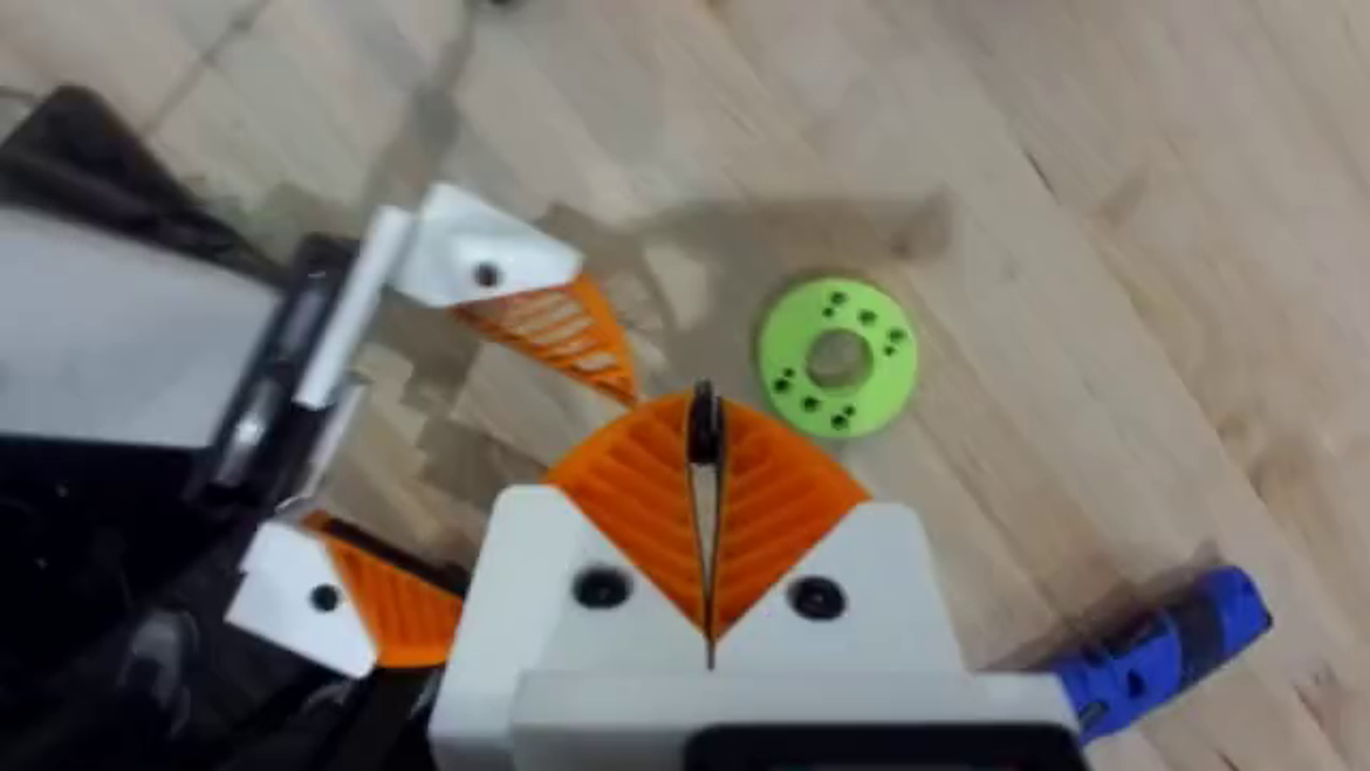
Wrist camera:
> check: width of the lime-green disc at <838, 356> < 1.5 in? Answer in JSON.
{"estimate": false}
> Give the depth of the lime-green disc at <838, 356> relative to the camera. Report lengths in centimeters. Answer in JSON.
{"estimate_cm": 45.2}
